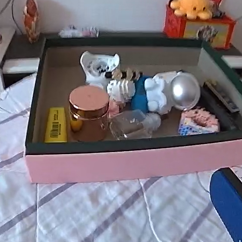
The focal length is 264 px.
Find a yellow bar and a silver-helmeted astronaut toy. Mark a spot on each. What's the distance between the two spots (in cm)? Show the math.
Yellow bar: pixel (56, 126), depth: about 31.5 cm
Silver-helmeted astronaut toy: pixel (184, 90), depth: about 32.2 cm
Gap in the image plane: about 16.6 cm
Depth gap = 32.2 - 31.5 = 0.7 cm
Distance = sqrt(gap in the image plane^2 + depth gap^2) = sqrt(16.6^2 + 0.7^2) = 16.6 cm
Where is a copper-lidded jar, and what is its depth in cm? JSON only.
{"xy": [89, 108], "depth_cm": 28.4}
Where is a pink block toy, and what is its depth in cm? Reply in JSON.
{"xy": [199, 121], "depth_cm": 31.6}
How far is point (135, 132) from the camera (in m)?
0.304
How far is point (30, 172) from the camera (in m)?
0.254
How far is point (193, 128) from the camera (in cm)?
30.3
